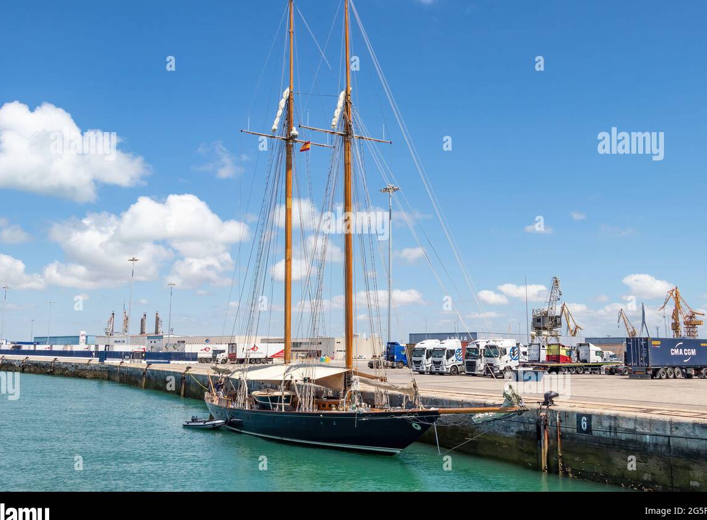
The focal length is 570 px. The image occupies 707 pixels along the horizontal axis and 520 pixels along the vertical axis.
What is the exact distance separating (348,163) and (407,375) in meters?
32.7

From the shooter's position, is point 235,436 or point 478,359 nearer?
point 235,436

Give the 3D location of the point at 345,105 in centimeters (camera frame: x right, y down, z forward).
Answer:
(-48, -899, 3311)

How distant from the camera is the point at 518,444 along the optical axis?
2525 cm

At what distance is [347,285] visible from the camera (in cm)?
3163

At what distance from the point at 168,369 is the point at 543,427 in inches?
2455

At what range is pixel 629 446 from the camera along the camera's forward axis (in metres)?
21.0

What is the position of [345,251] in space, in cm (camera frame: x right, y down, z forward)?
(-43, -50, 3169)

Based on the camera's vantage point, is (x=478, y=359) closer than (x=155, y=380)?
Yes

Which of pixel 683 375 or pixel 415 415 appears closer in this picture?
pixel 415 415

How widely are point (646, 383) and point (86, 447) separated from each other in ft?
134

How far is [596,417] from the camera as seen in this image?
876 inches

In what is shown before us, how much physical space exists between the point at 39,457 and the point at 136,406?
84.9 feet

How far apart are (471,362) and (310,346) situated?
2992cm

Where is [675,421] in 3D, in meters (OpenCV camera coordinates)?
(11.18, 5.63, 19.89)

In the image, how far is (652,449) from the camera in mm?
20246

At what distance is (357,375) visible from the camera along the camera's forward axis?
31.1m

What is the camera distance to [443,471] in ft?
81.1

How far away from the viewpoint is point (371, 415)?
26530mm

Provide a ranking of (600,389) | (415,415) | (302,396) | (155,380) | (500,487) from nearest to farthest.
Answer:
(500,487) → (415,415) → (302,396) → (600,389) → (155,380)

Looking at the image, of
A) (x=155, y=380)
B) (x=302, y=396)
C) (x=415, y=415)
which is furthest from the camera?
(x=155, y=380)

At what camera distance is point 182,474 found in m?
24.8
